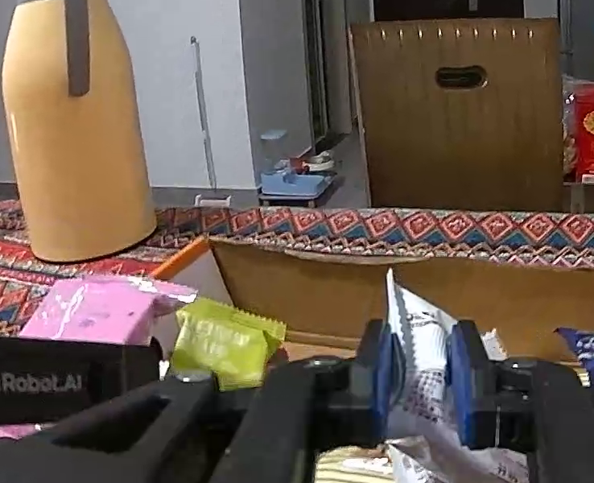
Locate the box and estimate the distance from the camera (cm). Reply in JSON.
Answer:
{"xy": [474, 294], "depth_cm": 32.7}

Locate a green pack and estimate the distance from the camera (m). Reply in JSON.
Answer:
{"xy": [222, 337], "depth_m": 0.285}

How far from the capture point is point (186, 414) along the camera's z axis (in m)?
0.08

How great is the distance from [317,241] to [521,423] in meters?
0.45

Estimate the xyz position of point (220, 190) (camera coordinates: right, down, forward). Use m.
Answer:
(-0.393, -0.252, 3.025)

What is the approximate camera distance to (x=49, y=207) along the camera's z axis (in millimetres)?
544

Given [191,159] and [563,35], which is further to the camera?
[191,159]

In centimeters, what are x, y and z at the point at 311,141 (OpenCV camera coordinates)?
(8.5, -60.6, 362.1)

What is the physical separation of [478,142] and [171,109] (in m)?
2.19

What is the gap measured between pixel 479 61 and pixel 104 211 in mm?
757

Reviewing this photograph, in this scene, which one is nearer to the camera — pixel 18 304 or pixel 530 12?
pixel 18 304

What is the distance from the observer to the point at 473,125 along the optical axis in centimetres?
103.4

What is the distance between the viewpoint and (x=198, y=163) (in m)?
3.01

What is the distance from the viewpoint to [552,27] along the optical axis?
98.8 cm

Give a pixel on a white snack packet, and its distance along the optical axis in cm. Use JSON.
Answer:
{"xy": [414, 341], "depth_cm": 12.8}

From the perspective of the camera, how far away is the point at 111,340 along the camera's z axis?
0.21 meters

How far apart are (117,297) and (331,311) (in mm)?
173

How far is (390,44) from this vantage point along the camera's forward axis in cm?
104.0

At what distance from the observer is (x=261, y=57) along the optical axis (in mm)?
2886

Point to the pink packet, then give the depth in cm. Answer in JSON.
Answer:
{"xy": [96, 310], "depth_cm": 22.5}

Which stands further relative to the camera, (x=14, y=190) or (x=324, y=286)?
(x=14, y=190)
